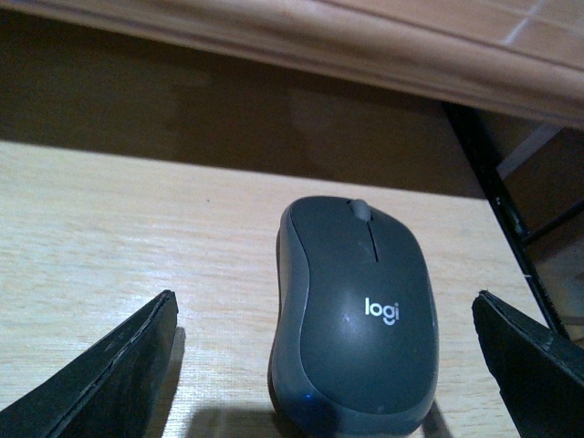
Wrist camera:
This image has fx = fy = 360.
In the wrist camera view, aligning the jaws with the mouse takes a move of 1.2 cm to the right and 1.1 cm down.
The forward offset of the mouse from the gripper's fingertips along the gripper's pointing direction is 0.5 cm.
